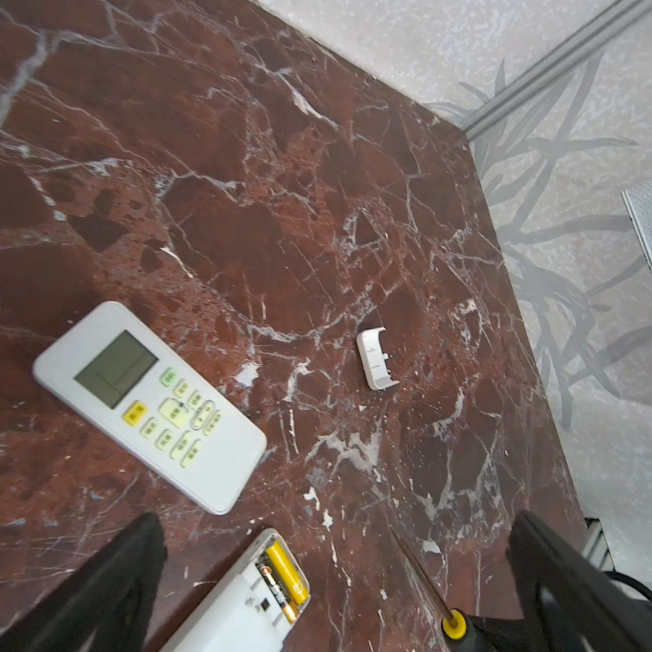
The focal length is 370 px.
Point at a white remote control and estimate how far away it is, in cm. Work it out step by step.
Position in the image: (108, 368)
Endpoints: (66, 332), (250, 473)
Apparent span = √((250 − 66)² + (473 − 332)²) = 232 px
Real span ≈ 13.1 cm
Depth = focal length × real span ÷ apparent span = 370 × 13.1 ÷ 232 = 20.9 cm
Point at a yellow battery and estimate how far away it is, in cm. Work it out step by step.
Position in the image: (279, 558)
Endpoints: (271, 545), (305, 601)
Apparent span = √((305 − 271)² + (601 − 545)²) = 66 px
Real span ≈ 4.3 cm
Depth = focal length × real span ÷ apparent span = 370 × 4.3 ÷ 66 = 24.1 cm
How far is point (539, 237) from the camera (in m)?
0.68
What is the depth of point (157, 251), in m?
0.25
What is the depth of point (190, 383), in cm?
22.9
